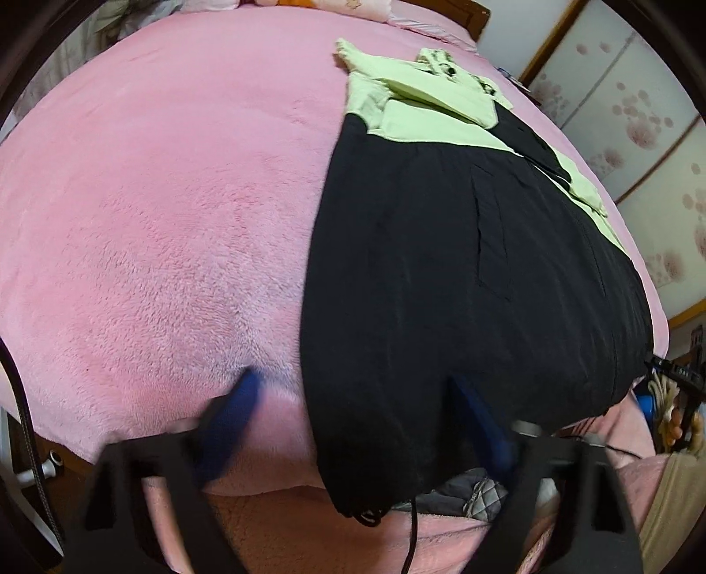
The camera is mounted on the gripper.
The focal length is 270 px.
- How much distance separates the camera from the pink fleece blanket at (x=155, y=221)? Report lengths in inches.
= 4.5
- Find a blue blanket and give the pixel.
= not found
